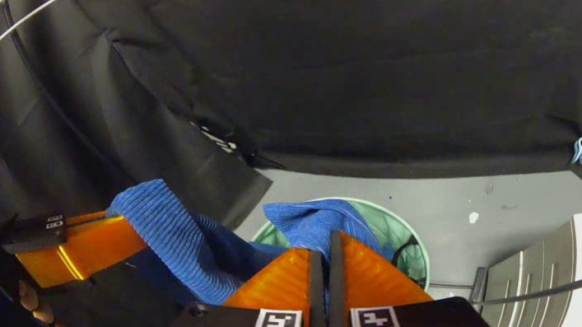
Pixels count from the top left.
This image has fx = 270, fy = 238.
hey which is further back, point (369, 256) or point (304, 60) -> point (304, 60)
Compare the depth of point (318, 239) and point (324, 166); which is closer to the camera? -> point (318, 239)
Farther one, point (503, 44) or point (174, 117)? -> point (174, 117)
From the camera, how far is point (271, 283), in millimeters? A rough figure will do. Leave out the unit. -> 103
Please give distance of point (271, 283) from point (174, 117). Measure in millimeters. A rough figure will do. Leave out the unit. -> 1023
